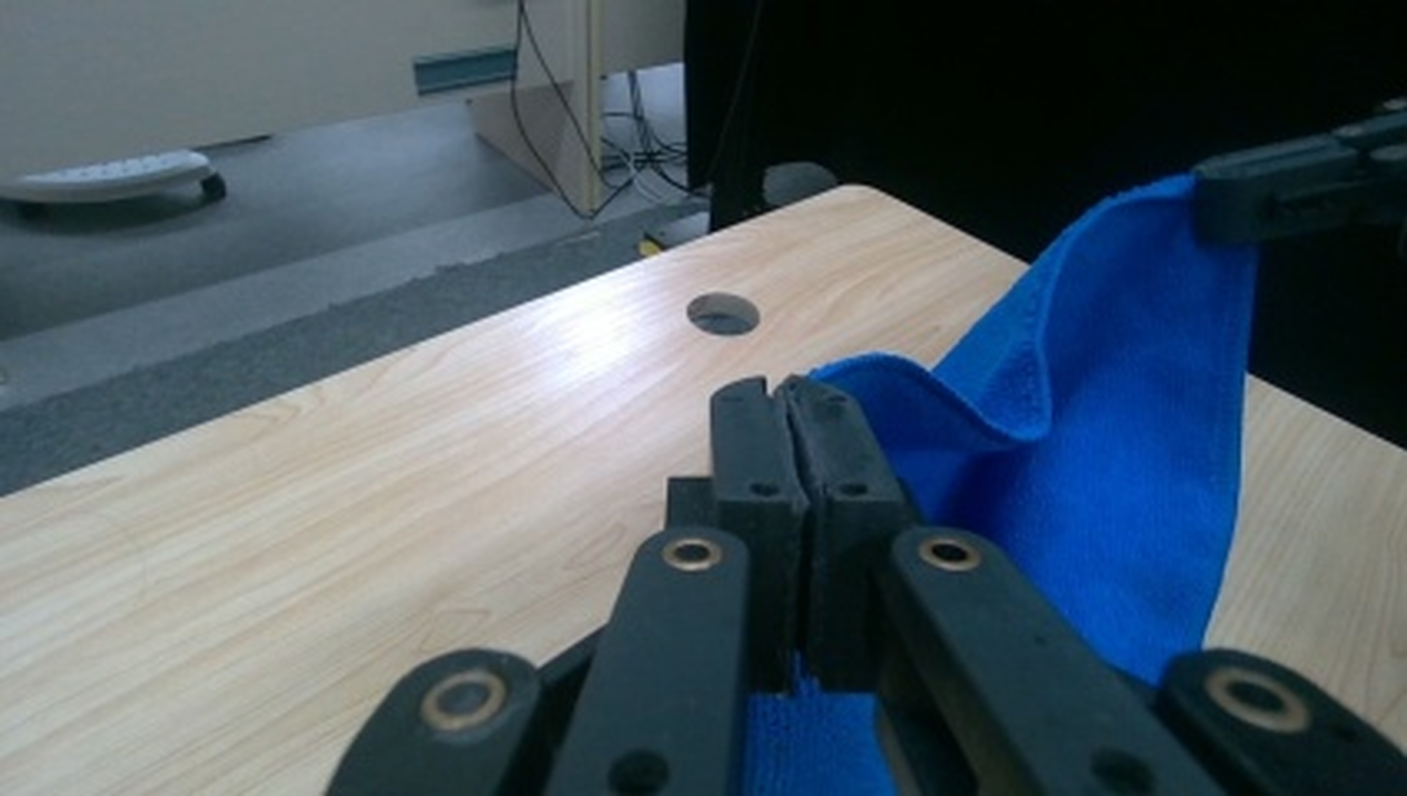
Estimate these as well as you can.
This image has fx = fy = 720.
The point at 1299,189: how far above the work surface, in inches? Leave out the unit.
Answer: 8
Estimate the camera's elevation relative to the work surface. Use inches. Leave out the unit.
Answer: 11
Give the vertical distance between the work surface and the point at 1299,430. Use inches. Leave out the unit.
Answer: 0
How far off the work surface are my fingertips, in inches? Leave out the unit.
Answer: 8
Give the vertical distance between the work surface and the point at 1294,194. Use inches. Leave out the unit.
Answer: 8
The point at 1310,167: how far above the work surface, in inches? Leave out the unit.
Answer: 8
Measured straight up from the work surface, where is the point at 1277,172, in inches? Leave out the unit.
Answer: 8
